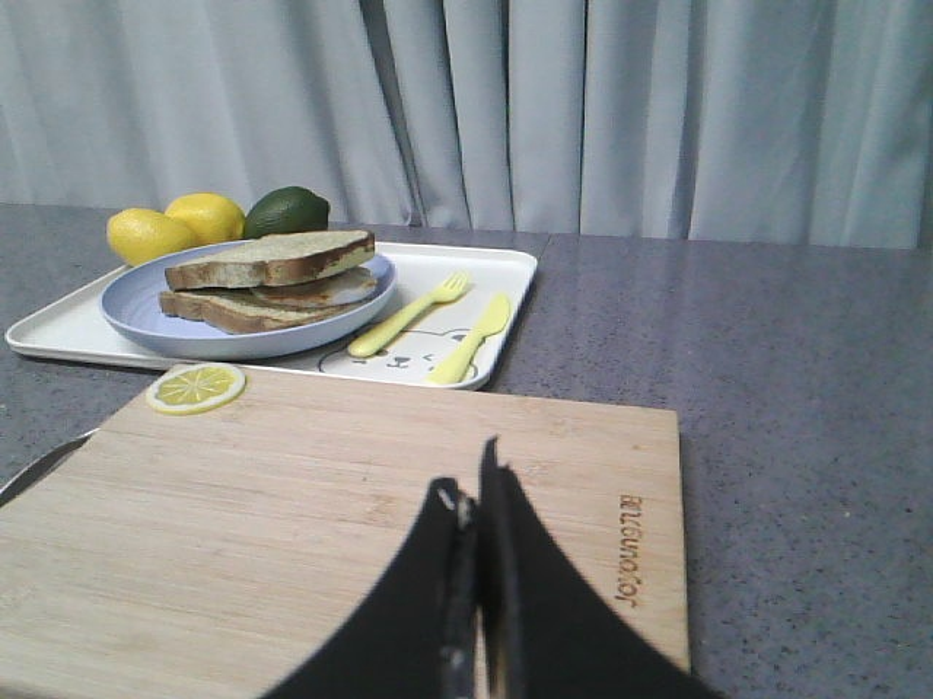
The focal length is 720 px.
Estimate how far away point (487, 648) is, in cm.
9.7
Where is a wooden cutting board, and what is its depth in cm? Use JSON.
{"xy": [196, 549], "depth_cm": 32.6}
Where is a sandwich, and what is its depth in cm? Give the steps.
Position in the image: (273, 283)
Opposite edges: (159, 298), (366, 268)
Span in the image = √((366 − 159)² + (298 − 268)²) = 209 px
Physical span ≈ 16.2 cm
Distance from the camera = focal length × physical span ÷ span in the image = 720 × 16.2 ÷ 209 = 55.8 cm
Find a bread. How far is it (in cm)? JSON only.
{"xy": [289, 258], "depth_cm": 50.4}
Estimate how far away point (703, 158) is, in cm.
70.2
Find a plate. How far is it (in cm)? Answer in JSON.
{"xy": [131, 309], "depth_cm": 55.7}
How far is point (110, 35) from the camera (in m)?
0.808
